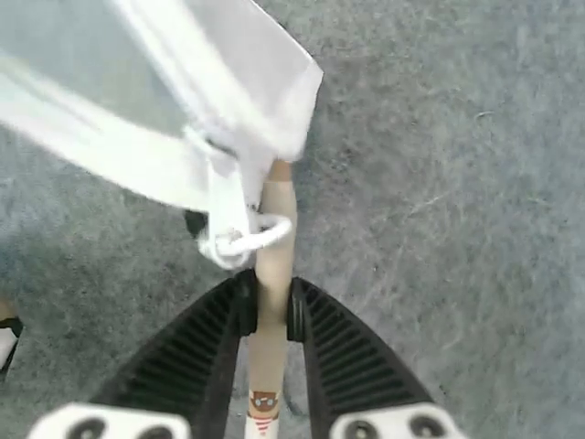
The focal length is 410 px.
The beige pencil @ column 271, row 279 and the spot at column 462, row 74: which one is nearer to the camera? The beige pencil @ column 271, row 279
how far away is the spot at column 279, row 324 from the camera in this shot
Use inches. 5.2 inches
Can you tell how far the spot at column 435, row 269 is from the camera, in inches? 11.3 inches
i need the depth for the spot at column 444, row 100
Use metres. 0.285 metres
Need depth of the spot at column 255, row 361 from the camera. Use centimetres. 13.6 centimetres
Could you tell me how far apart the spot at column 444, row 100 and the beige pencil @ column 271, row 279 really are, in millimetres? 217 millimetres
